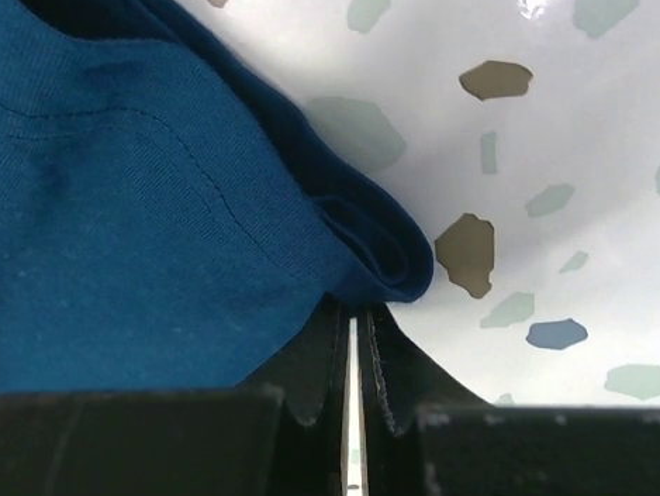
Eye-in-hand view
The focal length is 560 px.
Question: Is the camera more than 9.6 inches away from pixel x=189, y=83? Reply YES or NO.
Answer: NO

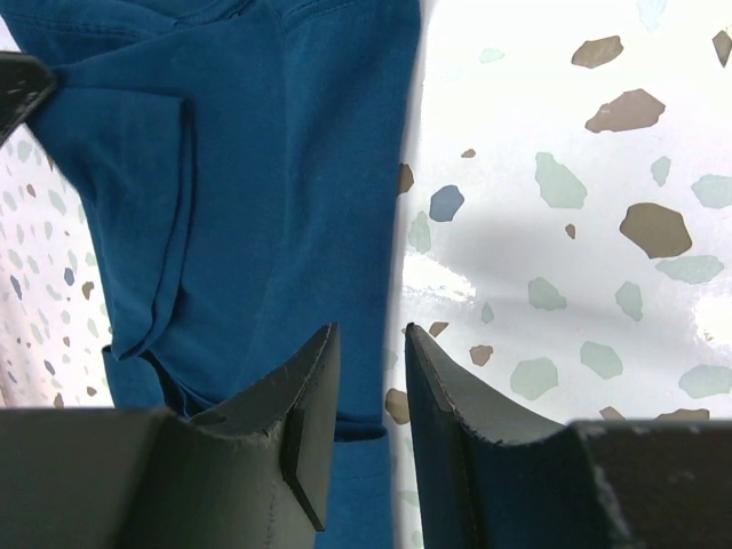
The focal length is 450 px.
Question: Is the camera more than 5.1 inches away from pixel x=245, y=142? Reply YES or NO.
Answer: YES

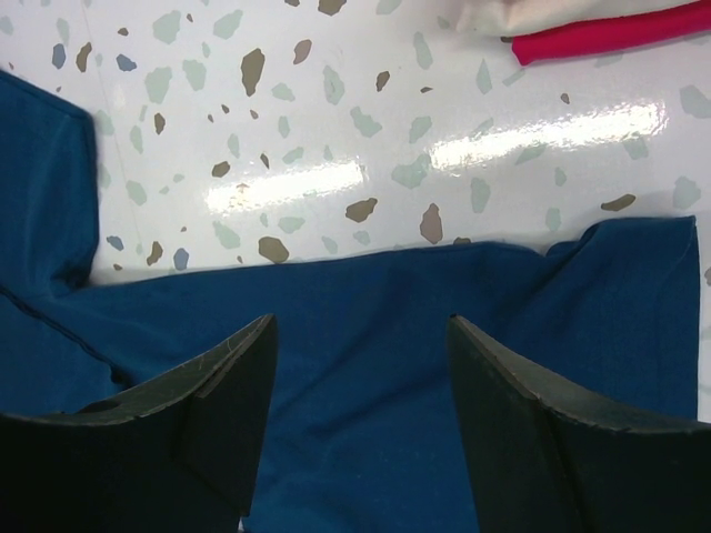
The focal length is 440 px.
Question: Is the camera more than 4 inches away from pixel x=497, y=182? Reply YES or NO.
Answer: YES

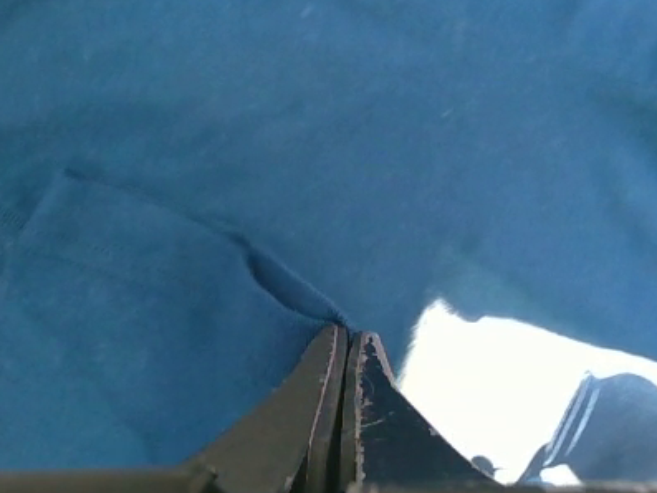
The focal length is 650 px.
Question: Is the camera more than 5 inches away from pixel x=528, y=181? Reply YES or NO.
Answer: YES

